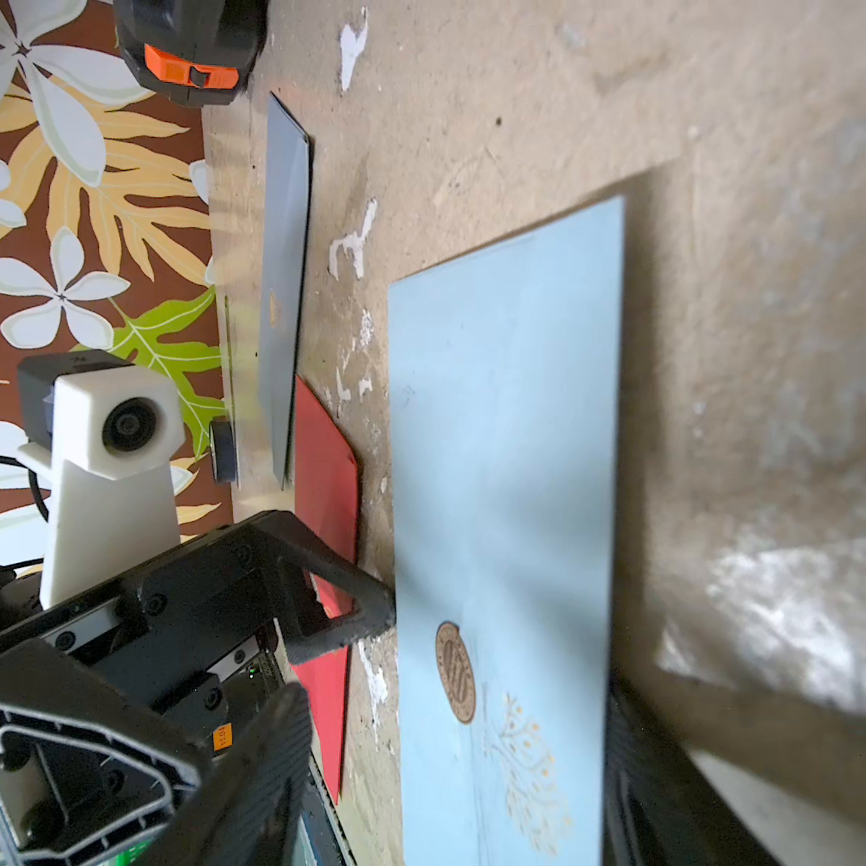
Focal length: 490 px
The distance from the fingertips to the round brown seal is 0.075 meters.
